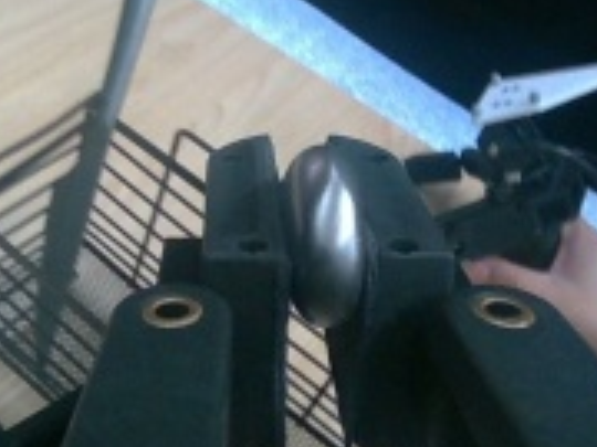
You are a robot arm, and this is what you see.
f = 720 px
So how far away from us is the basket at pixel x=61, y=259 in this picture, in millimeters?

331 millimeters

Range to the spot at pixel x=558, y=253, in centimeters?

48.0 centimeters

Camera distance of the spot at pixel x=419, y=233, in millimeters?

86 millimeters

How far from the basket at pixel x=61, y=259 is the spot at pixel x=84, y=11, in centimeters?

32.0 centimeters

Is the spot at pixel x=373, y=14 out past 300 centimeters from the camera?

no

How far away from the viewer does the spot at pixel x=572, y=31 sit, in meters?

1.292 meters

